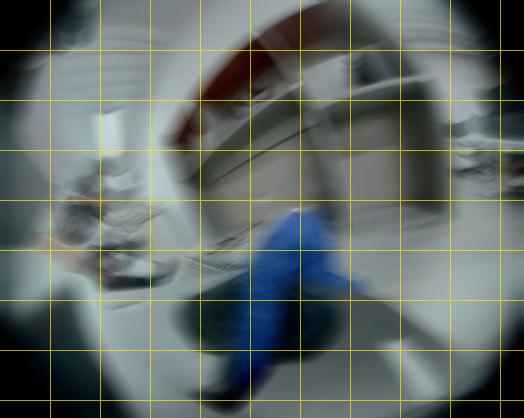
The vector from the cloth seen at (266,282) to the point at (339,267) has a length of 172 millimetres.
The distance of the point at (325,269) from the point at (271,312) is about 61 millimetres.
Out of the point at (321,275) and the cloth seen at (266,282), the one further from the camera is the point at (321,275).
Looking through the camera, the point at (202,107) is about 339 millimetres away.
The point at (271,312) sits 67 millimetres from the camera.
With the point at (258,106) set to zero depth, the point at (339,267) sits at -57 millimetres.
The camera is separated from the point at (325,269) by 99 millimetres.
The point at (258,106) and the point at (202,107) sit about 267 millimetres from each other.
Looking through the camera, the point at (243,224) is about 612 millimetres away.
